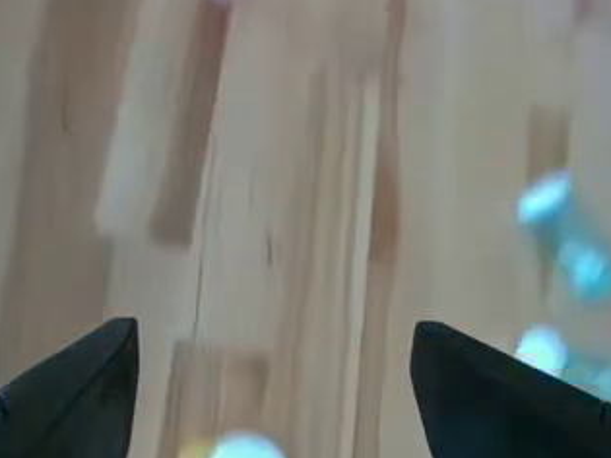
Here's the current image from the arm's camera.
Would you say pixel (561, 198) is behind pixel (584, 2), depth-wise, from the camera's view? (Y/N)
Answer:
N.
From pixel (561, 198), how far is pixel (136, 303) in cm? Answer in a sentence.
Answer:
The distance of pixel (561, 198) from pixel (136, 303) is about 24.0 centimetres.
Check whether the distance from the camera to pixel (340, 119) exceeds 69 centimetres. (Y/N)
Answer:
N.
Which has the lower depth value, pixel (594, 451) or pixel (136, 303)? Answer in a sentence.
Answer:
For pixel (594, 451) versus pixel (136, 303), closer to the camera is pixel (594, 451).
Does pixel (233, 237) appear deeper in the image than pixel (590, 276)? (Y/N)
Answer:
N.
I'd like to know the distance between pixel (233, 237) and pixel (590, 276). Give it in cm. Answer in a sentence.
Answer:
Pixel (233, 237) and pixel (590, 276) sit about 20.5 centimetres from each other.
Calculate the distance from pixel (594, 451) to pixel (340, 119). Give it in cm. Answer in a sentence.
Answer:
Between pixel (594, 451) and pixel (340, 119), the distance is 28.8 centimetres.
